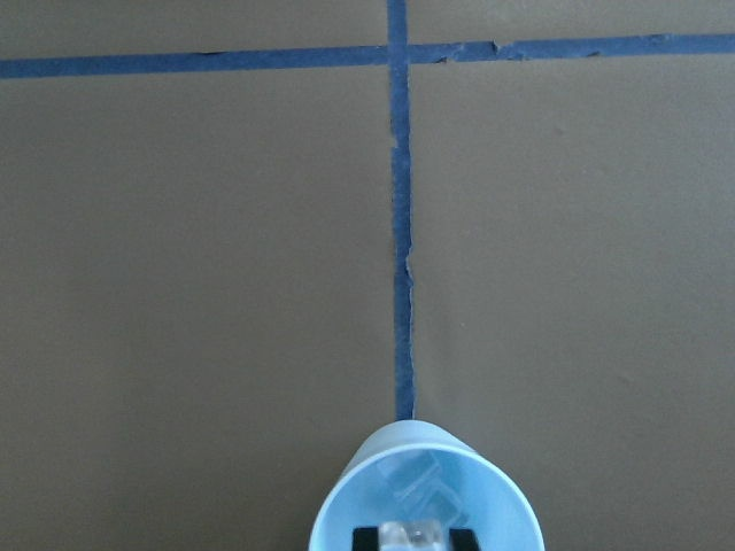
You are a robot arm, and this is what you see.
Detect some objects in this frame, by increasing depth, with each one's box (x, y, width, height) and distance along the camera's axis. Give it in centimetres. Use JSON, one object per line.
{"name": "blue tape", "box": [409, 34, 326, 30], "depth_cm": 26.3}
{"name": "blue tape", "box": [0, 46, 387, 32], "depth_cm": 26.6}
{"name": "blue tape", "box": [387, 0, 29, 420], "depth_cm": 26.6}

